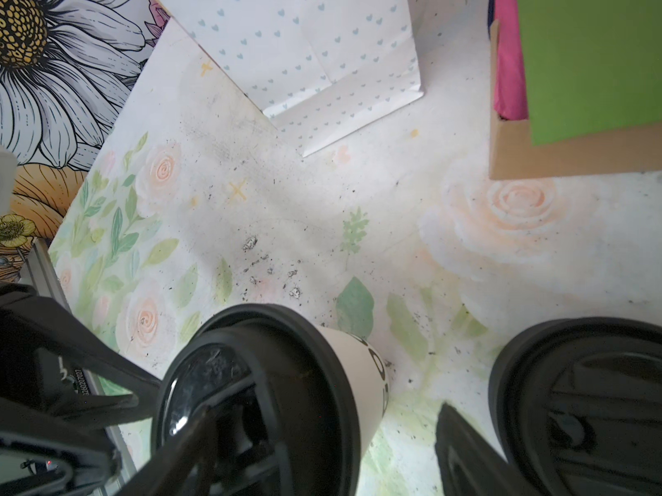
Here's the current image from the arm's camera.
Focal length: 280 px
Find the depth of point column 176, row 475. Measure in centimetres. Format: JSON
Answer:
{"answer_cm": 6.4}
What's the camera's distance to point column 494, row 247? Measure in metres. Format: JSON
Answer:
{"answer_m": 0.179}
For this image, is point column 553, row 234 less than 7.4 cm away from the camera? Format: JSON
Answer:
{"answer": false}
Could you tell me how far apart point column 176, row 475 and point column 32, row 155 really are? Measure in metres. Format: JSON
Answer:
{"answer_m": 0.597}
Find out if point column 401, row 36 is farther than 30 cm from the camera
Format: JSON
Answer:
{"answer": false}
